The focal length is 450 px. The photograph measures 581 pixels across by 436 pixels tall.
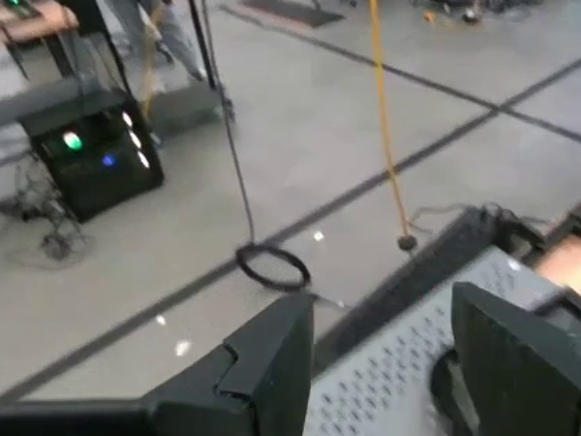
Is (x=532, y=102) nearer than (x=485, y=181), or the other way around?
(x=485, y=181)

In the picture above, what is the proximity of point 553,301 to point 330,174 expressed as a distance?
6.454ft

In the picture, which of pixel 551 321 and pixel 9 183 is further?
pixel 9 183

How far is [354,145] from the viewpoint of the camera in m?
2.49

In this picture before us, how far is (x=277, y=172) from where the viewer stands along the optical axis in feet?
7.81

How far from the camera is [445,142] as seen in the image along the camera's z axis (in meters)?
2.38

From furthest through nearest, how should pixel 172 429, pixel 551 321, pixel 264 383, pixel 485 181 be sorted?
pixel 485 181
pixel 551 321
pixel 264 383
pixel 172 429

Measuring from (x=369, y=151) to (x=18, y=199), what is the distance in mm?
1819

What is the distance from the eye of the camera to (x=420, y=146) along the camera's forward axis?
2.39 metres

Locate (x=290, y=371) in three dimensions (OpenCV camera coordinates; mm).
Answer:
(0, 27, 79)

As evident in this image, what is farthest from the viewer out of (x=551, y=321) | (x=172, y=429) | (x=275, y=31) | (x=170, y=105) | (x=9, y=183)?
(x=275, y=31)

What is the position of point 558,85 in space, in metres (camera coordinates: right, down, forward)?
(1.703, -0.846, 2.706)

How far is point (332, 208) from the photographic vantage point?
2095 millimetres

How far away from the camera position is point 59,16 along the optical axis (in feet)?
6.58

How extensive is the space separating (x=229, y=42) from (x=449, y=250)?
3.46 metres

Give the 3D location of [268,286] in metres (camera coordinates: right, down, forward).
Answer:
(-0.081, 0.262, 1.749)

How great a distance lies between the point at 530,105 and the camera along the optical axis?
8.441 feet

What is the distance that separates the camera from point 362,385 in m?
0.35

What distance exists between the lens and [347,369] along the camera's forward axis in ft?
1.18

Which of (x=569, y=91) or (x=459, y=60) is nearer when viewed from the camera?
(x=569, y=91)

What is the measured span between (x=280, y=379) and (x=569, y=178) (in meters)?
2.37

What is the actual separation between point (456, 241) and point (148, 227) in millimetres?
1540

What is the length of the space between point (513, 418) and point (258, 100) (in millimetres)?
3090
